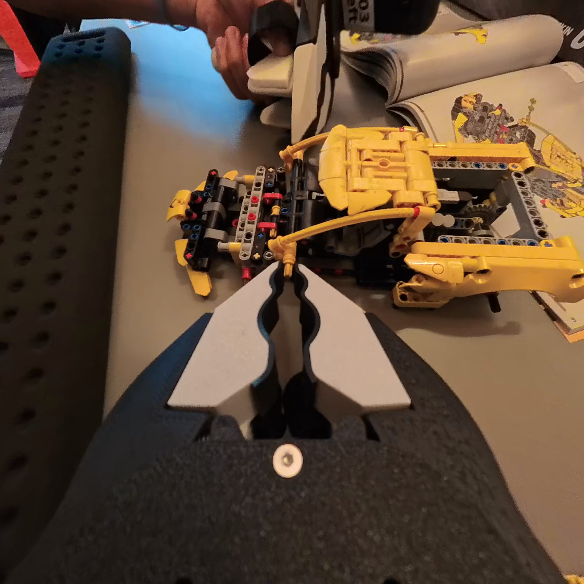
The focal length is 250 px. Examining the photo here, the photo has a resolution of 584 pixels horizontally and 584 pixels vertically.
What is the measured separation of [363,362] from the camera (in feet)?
0.247

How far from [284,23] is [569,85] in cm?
28.7

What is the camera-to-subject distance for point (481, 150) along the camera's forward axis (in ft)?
0.531

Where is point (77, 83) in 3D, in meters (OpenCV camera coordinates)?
(-0.230, -0.224, 0.264)

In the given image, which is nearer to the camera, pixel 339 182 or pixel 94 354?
pixel 339 182

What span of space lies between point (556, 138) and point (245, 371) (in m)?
0.346

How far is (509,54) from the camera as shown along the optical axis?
252 millimetres

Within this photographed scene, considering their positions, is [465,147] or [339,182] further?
[465,147]

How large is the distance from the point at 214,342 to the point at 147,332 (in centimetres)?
11.5

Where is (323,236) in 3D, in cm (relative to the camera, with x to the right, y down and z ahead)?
(2.1, -3.7, 16.2)

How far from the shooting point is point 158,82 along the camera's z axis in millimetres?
301

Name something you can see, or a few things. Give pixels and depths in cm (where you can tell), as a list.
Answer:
- grey table (487, 377): 15.1 cm
- yellow connector (286, 265)
- curved yellow hose (341, 222): 12.8 cm
- open instruction booklet (474, 91): 23.9 cm
- lego model (363, 205): 12.5 cm
- dark perforated panel (53, 196): 19.7 cm

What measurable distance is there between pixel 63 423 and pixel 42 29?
1.107 m

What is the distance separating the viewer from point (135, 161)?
24.3 cm

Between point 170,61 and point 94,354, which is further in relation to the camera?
point 170,61

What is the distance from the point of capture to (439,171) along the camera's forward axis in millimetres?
161

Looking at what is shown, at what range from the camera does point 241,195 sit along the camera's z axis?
20.9cm

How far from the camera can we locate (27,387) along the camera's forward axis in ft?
0.449
